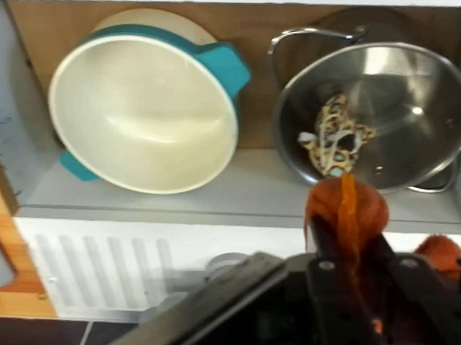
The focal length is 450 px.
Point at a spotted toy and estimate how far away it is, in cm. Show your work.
Location: (338, 135)
Endpoints: (313, 165), (354, 119)
Span in the image = √((354 − 313)² + (165 − 119)²) = 62 px
True span ≈ 4.5 cm
Depth = focal length × true span ÷ span in the image = 450 × 4.5 ÷ 62 = 32.7 cm
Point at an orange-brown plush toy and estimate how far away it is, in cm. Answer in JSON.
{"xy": [372, 204], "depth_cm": 15.6}
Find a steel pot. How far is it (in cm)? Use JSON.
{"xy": [415, 117], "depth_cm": 32.2}
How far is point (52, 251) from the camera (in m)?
0.352
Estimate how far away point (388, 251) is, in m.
0.139
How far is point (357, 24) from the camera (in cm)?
29.2
